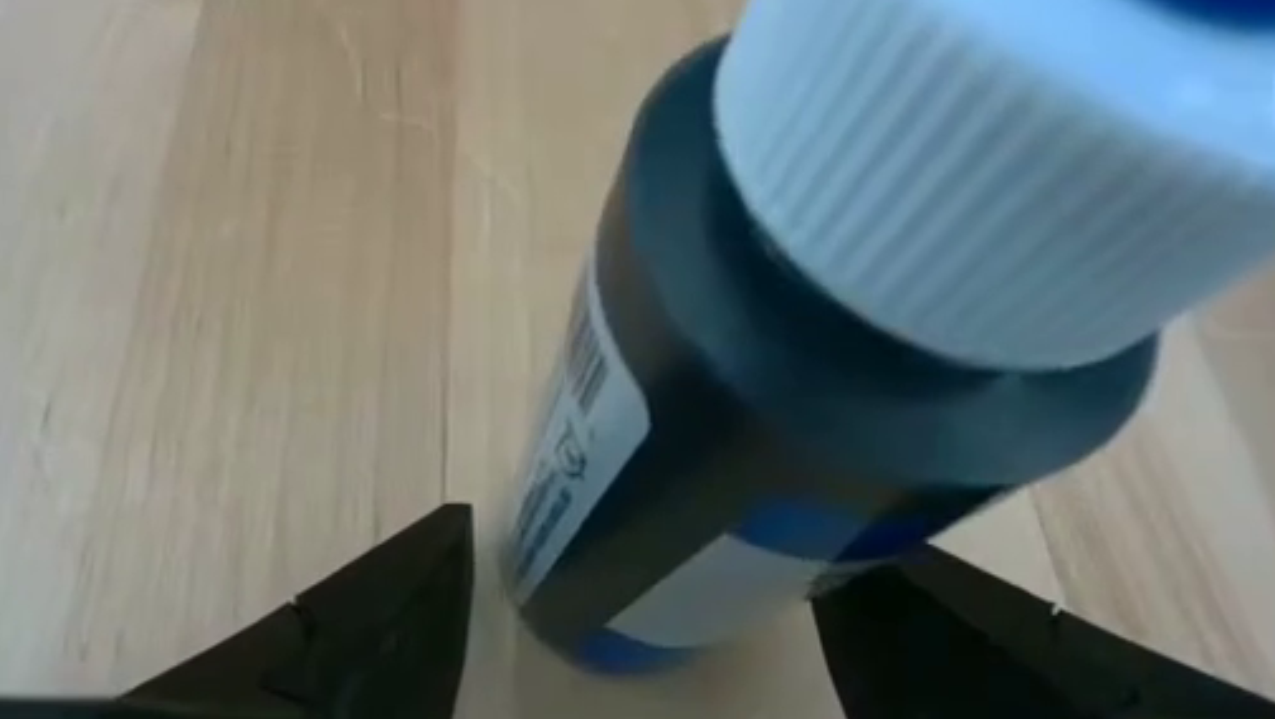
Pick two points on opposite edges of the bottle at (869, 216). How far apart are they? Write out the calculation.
True size ~ 3.4 cm
Edge pixels: (704, 48), (1095, 447)
Size in pixels = sqrt((1095 - 704)**2 + (447 - 48)**2) = 559 px
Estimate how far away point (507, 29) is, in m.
0.169
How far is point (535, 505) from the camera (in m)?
0.090
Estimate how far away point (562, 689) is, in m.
0.112
